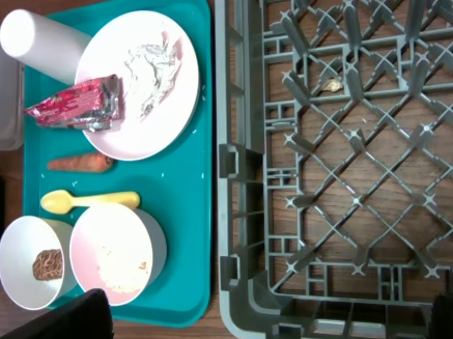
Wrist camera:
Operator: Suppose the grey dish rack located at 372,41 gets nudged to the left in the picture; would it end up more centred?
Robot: yes
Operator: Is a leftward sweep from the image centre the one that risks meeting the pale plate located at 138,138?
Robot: yes
